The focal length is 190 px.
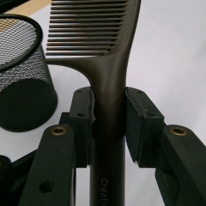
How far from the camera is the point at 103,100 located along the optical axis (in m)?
0.090

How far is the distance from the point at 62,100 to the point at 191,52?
0.222m

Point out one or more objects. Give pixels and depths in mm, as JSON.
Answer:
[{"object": "dark comb", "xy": [102, 51], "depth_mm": 90}]

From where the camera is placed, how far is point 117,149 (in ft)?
0.294

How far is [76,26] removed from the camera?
0.304 feet

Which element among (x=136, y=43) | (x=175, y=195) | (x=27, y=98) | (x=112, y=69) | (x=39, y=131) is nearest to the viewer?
(x=175, y=195)

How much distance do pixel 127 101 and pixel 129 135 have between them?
16 mm

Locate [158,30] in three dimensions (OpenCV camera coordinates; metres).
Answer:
(0.101, -0.133, 0.345)

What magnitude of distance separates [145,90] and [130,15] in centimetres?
17.2

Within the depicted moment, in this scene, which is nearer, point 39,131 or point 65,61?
point 65,61

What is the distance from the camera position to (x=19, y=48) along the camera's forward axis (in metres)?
0.205

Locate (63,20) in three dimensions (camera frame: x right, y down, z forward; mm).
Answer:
(-20, -42, 93)

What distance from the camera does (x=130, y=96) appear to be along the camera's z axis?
3.61 inches

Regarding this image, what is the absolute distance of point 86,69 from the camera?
9.0 cm

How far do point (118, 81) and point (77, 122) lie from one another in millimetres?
30

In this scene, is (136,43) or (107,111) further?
(136,43)

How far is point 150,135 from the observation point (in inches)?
3.02

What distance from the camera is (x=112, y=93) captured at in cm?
9.0
